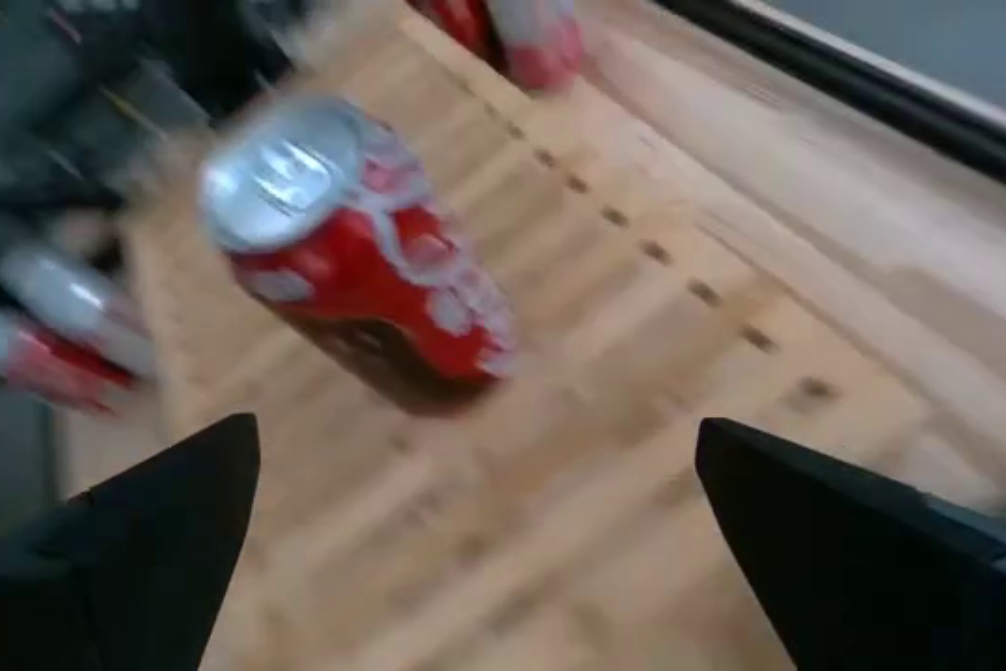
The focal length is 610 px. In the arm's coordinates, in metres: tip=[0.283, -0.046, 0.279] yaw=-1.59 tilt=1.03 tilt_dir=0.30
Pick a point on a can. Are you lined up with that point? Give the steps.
Can: at (326, 224)
Where the gripper would land, going straight down: (635, 572)
Error right in the picture ~ -0.040 m
Error up in the picture ~ 0.065 m
Picture right, in the arm's axes = (cos(yaw), sin(yaw)) = (cos(-1.59), sin(-1.59)) = (-0.019, -1.000)
Picture up, in the arm's axes = (-sin(yaw), cos(yaw)) = (1.000, -0.019)
Move = error right * picture right + error up * picture up = -0.040 * (-0.019, -1.000) + 0.065 * (1.000, -0.019) = (0.066, 0.039) m
New position = tip + move = (0.283, -0.046) + (0.066, 0.039) = (0.349, -0.007) m
Distance to move = sqrt(0.066**2 + 0.039**2) = 0.077 m
Lined up (within 0.02 m)? 0.077 >= 0.02, so no
